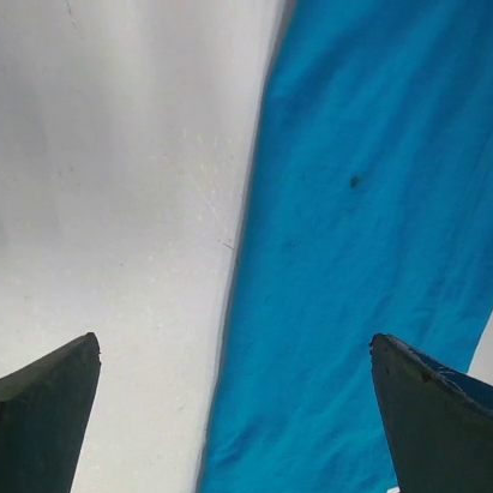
Tell me how far the end effector's fingertips are from the blue cloth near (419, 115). (in centimeters) No need to be exact.
roughly 14cm
